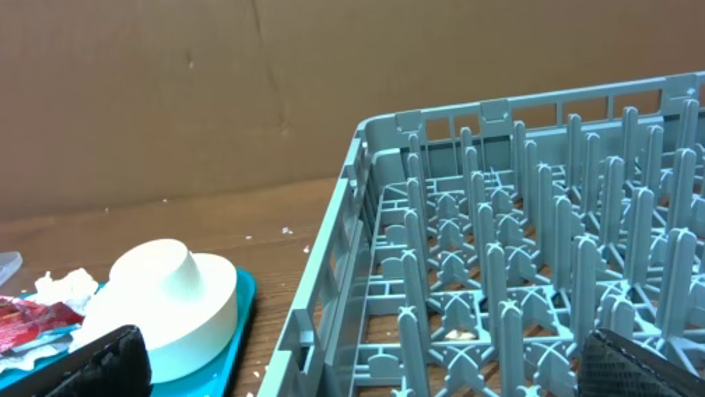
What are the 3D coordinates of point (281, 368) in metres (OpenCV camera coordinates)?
(-0.029, 0.070, 0.191)

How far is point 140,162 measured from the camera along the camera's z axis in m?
0.667

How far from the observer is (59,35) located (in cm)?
58.5

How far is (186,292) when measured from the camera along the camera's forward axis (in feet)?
1.124

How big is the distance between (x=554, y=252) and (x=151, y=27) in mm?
533

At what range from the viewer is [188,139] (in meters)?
0.643

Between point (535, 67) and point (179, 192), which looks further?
point (179, 192)

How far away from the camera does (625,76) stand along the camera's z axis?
55.7cm

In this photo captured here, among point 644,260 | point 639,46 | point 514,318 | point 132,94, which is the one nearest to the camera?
point 514,318

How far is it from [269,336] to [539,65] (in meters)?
0.451

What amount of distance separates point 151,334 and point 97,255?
0.308 metres

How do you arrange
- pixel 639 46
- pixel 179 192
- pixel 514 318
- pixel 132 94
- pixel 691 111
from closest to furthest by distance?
1. pixel 514 318
2. pixel 691 111
3. pixel 639 46
4. pixel 132 94
5. pixel 179 192

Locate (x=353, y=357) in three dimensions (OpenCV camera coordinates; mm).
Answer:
(1, 108, 313)

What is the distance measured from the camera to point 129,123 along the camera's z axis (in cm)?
63.8

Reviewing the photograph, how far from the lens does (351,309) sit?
12.73 inches

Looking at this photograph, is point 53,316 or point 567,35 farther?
point 567,35

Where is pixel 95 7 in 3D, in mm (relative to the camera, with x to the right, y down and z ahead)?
(-321, -239, 564)

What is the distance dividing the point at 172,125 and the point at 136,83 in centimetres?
7.1

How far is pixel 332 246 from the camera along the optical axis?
0.957 feet

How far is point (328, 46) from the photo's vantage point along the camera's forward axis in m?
0.567

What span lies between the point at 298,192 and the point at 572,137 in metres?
0.347

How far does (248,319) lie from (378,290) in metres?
0.119
